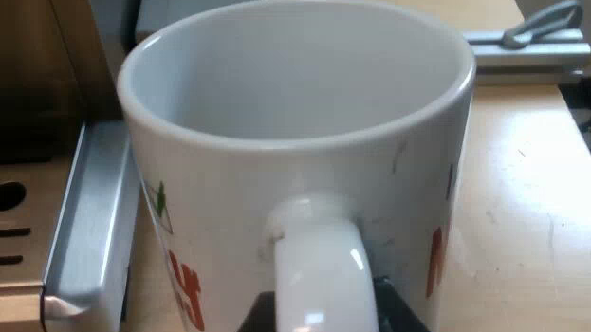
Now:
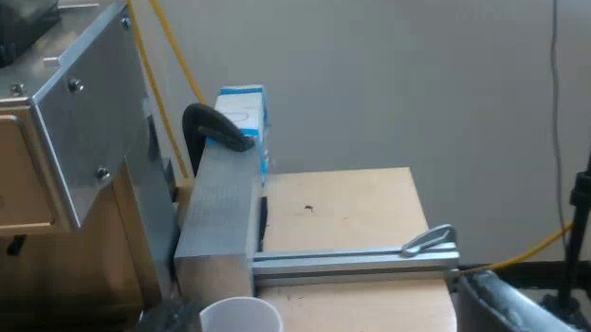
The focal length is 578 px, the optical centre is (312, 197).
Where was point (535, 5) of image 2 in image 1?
out of view
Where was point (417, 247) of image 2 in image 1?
[529, 33]
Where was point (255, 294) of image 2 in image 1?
hidden
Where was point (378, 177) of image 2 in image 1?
out of view
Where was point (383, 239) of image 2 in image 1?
[457, 25]
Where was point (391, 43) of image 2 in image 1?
out of view
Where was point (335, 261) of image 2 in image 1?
hidden
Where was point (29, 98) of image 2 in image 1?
out of view
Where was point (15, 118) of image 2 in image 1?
out of view
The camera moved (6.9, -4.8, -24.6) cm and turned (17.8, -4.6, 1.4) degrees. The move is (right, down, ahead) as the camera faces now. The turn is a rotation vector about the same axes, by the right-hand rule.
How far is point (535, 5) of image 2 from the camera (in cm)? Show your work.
In image 1: out of view, so can't triangulate
Estimated depth ≈ 134.7 cm
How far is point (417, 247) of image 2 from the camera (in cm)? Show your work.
In image 1: (529, 33)
Lens distortion: small
Without the rotation = (529, 33) rotated by (-17.8, 4.6, -1.4) degrees = (572, 209)
Disparity in x = 572 − 417 = 155 px
Pixels from centre = 572 − 312 = 260 px
Depth = (focal length × move right − pixels from centre × move ahead) ÷ disparity = (578 × 6.9 − 260 × (-24.6)) ÷ 155 = (3988.2 − (-6396)) ÷ 155 = 10384.2 ÷ 155 = 67.0 cm
